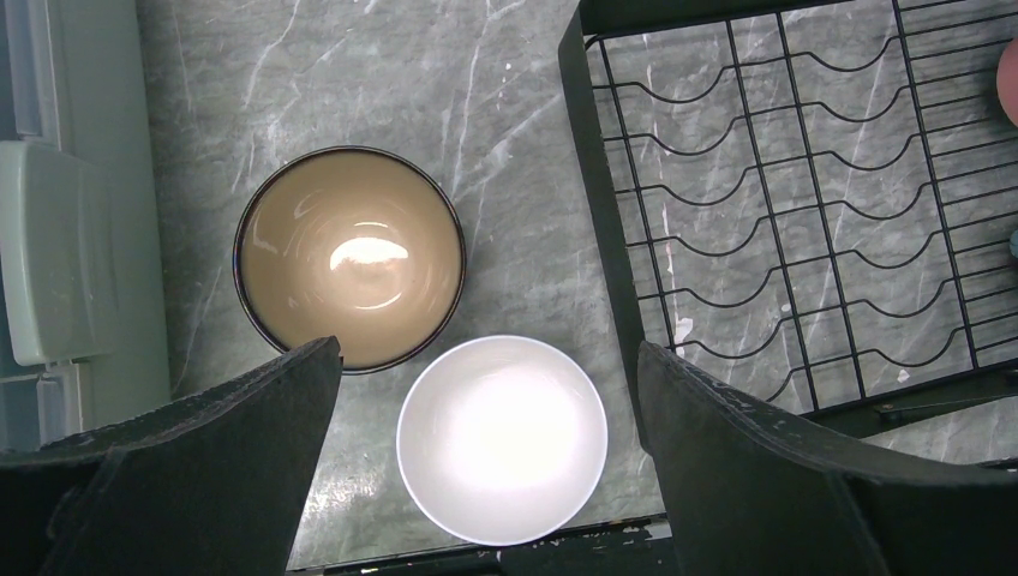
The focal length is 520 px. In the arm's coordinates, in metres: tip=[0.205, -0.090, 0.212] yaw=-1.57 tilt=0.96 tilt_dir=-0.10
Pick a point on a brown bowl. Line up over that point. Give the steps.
Brown bowl: pixel (348, 243)
Spot straight below the gripper: (459, 336)
Offset right in the picture ≈ -0.072 m
Offset up in the picture ≈ 0.059 m
Picture right, in the arm's axes = (cos(yaw), sin(yaw)) = (cos(-1.57), sin(-1.57)) = (0.001, -1.000)
Picture up, in the arm's axes = (-sin(yaw), cos(yaw)) = (1.000, 0.001)
Move = offset right × picture right + offset up × picture up = -0.072 × (0.001, -1.000) + 0.059 × (1.000, 0.001) = (0.059, 0.072) m
Goal = tip + move = (0.205, -0.090) + (0.059, 0.072) = (0.264, -0.018) m
Distance to move = √(0.059² + 0.072²) = 0.093 m
Lined up already (within 0.02 m)? 0.093 ≥ 0.02, so no
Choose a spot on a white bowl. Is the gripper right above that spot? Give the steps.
White bowl: pixel (503, 426)
Spot straight below the gripper: (459, 336)
Offset right in the picture ≈ 0.030 m
Offset up in the picture ≈ -0.060 m
Picture right, in the arm's axes = (cos(yaw), sin(yaw)) = (cos(-1.57), sin(-1.57)) = (0.001, -1.000)
Picture up, in the arm's axes = (-sin(yaw), cos(yaw)) = (1.000, 0.001)
Move = offset right × picture right + offset up × picture up = 0.030 × (0.001, -1.000) + (-0.060) × (1.000, 0.001) = (-0.060, -0.030) m
Goal = tip + move = (0.205, -0.090) + (-0.060, -0.030) = (0.145, -0.120) m
Distance to move = √((-0.060)² + (-0.030)²) = 0.067 m
Lined up (within 0.02 m)? 0.067 ≥ 0.02, so no
